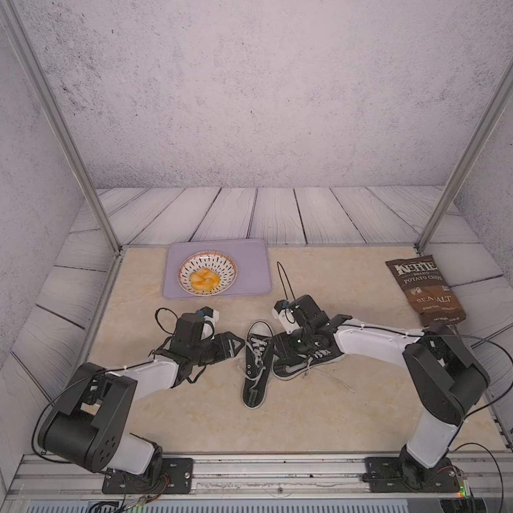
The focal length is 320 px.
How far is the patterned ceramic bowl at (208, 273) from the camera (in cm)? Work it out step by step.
Edge pixels: (189, 291), (226, 255)
Actual size: about 18.7 cm
Apparent size = sqrt((226 - 189)^2 + (291 - 255)^2) = 52 px
Distance = focal length * actual size / apparent size = 320 * 18.7 / 52 = 115.1 cm
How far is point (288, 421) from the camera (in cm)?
83.1
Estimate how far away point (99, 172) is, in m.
1.032
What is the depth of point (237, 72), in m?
0.822
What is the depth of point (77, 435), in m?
0.437
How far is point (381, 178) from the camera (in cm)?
105.1
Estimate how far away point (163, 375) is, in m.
0.620
